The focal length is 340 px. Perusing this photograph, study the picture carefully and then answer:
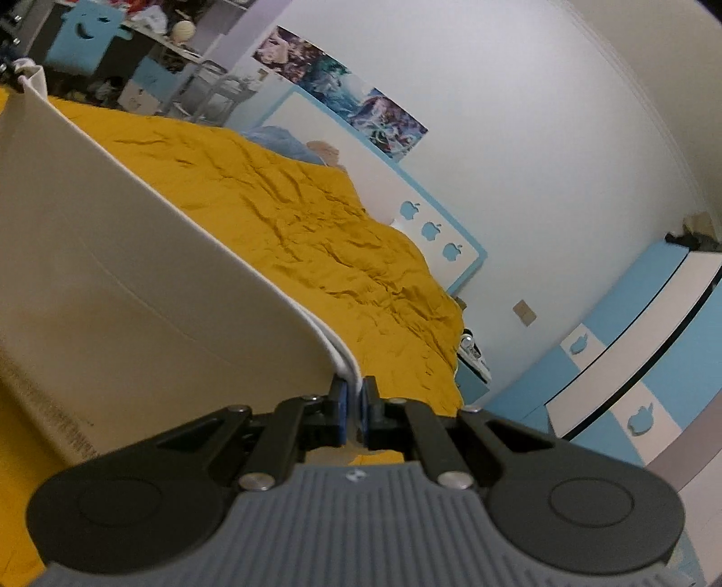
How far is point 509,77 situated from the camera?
1549 millimetres

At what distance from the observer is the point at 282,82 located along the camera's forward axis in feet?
5.976

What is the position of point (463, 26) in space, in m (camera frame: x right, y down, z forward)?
(0.667, -1.737, 1.495)

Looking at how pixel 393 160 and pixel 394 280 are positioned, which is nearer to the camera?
pixel 394 280

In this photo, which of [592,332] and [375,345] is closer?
[375,345]

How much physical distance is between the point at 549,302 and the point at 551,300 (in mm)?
17

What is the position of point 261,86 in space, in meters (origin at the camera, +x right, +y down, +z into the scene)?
(-0.636, -1.458, 1.845)

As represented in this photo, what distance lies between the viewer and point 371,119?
181.7 cm

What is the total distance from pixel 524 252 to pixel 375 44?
1601 millimetres

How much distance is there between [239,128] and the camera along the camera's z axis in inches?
76.78

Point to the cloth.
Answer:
[113, 294]

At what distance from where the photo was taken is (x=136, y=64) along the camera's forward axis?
1503 mm

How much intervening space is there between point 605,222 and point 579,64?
1.066 m

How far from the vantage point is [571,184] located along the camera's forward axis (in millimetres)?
1643

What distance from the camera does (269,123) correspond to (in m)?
1.879

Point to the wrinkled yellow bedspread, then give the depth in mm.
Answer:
(316, 235), 1337 mm

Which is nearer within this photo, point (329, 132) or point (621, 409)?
point (621, 409)

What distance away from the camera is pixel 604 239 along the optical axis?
1661mm

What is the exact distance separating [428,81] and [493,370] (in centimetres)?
186.7
